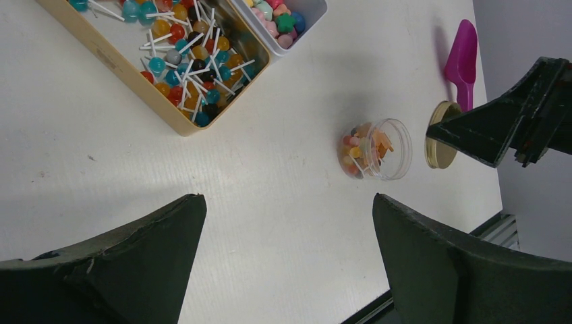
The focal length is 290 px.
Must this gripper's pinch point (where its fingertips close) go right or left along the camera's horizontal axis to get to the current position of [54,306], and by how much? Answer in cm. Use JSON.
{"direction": "left", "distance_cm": 4.5}

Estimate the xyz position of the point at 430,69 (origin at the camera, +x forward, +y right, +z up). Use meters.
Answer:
(0.554, 0.267, 0.182)

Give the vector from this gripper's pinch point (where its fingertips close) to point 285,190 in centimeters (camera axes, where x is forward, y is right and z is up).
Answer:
(20.7, -0.4, -1.2)

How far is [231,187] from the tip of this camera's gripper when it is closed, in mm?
179

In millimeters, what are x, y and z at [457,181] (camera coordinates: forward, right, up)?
(588, 338, -33)

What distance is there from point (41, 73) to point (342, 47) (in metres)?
0.352

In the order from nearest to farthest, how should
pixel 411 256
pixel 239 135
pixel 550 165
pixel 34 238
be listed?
pixel 411 256, pixel 34 238, pixel 239 135, pixel 550 165

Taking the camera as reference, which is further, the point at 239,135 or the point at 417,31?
the point at 417,31

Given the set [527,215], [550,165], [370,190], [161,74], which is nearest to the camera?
[161,74]

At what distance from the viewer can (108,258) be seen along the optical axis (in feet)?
0.239

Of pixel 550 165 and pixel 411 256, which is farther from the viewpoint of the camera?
pixel 550 165

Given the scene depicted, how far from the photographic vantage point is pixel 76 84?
24.4cm

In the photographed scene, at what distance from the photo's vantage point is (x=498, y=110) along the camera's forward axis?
0.899 ft

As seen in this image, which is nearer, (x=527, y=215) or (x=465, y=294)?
(x=465, y=294)

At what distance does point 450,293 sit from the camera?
0.077 metres

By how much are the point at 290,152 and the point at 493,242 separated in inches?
23.06

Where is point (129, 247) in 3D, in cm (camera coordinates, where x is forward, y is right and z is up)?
(8.2, -4.5, -2.3)

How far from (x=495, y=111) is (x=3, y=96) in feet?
1.366

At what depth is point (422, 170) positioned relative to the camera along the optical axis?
52.1 cm

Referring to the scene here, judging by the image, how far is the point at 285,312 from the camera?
347 mm

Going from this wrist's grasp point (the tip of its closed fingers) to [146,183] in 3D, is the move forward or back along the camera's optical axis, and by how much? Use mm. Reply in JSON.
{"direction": "forward", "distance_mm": 121}

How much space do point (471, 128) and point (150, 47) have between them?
1.065 feet

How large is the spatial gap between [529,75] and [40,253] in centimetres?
42.7

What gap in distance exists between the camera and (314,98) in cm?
39.1

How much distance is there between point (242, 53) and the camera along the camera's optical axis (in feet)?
1.025

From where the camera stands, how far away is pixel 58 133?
235 mm

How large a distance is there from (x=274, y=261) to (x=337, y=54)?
295mm
